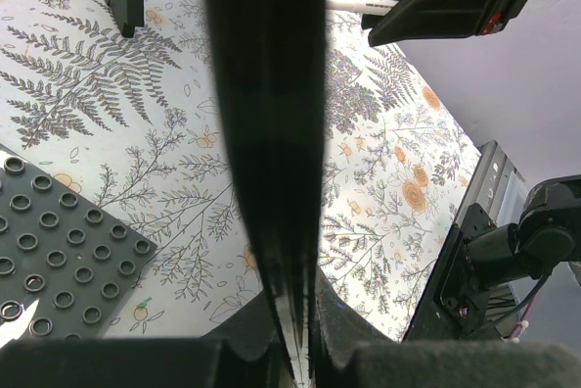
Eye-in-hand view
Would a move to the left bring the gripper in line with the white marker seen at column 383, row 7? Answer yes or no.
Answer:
No
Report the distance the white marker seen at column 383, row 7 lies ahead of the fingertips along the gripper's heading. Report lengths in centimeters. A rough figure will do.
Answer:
Approx. 21 cm
